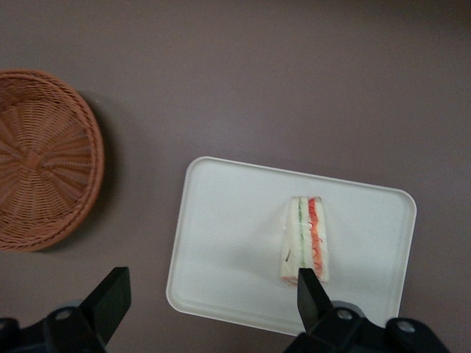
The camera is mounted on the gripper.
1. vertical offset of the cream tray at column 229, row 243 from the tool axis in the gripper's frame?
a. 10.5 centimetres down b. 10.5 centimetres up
a
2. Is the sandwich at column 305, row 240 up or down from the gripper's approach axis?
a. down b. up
a
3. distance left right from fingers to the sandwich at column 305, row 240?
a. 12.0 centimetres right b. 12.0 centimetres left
a
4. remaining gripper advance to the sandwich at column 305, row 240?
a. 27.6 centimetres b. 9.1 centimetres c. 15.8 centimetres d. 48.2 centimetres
a
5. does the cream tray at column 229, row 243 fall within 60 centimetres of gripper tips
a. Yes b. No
a
